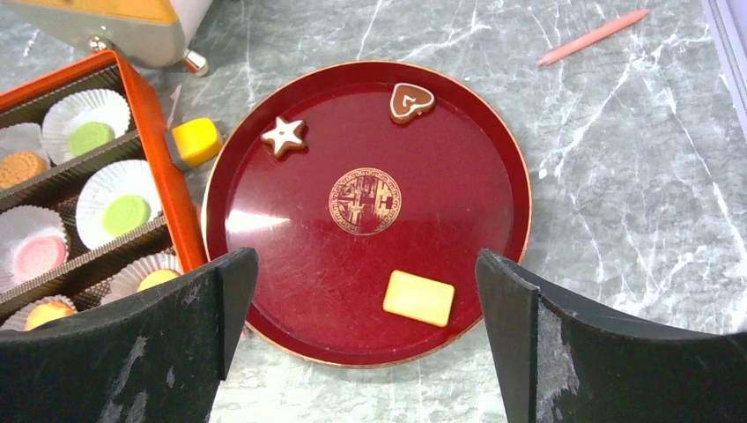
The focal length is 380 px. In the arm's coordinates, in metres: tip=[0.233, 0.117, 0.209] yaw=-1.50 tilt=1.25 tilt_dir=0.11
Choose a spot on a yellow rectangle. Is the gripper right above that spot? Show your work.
Yellow rectangle: pixel (418, 297)
Where the gripper would land: (400, 313)
Gap right in the image ≈ 0.016 m
Gap up in the image ≈ 0.014 m
Image right, in the arm's axes = (cos(yaw), sin(yaw)) = (cos(-1.50), sin(-1.50)) = (0.071, -0.997)
Image up, in the arm's axes = (-sin(yaw), cos(yaw)) = (0.997, 0.071)
Move = gap right * image right + gap up * image up = 0.016 * (0.071, -0.997) + 0.014 * (0.997, 0.071) = (0.015, -0.015) m
New position = tip + move = (0.233, 0.117) + (0.015, -0.015) = (0.248, 0.102) m
Length of the move = sqrt(0.015^2 + (-0.015)^2) = 0.021 m
Lined up (within 0.02 m)? 0.021 >= 0.02, so no
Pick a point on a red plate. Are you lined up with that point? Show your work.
Red plate: pixel (444, 165)
Where the gripper would land: (400, 313)
Gap right in the image ≈ 0.045 m
Gap up in the image ≈ 0.144 m
Image right, in the arm's axes = (cos(yaw), sin(yaw)) = (cos(-1.50), sin(-1.50)) = (0.071, -0.997)
Image up, in the arm's axes = (-sin(yaw), cos(yaw)) = (0.997, 0.071)
Move = gap right * image right + gap up * image up = 0.045 * (0.071, -0.997) + 0.144 * (0.997, 0.071) = (0.147, -0.035) m
New position = tip + move = (0.233, 0.117) + (0.147, -0.035) = (0.380, 0.082) m
Length of the move = sqrt(0.147^2 + (-0.035)^2) = 0.151 m
Lined up (within 0.02 m)? 0.151 >= 0.02, so no
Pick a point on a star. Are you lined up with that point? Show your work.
Star: pixel (284, 137)
Where the gripper would land: (400, 313)
Gap right in the image ≈ -0.117 m
Gap up in the image ≈ 0.178 m
Image right, in the arm's axes = (cos(yaw), sin(yaw)) = (cos(-1.50), sin(-1.50)) = (0.071, -0.997)
Image up, in the arm's axes = (-sin(yaw), cos(yaw)) = (0.997, 0.071)
Move = gap right * image right + gap up * image up = -0.117 * (0.071, -0.997) + 0.178 * (0.997, 0.071) = (0.169, 0.129) m
New position = tip + move = (0.233, 0.117) + (0.169, 0.129) = (0.402, 0.246) m
Length of the move = sqrt(0.169^2 + 0.129^2) = 0.213 m
Lined up (within 0.02 m)? 0.213 >= 0.02, so no
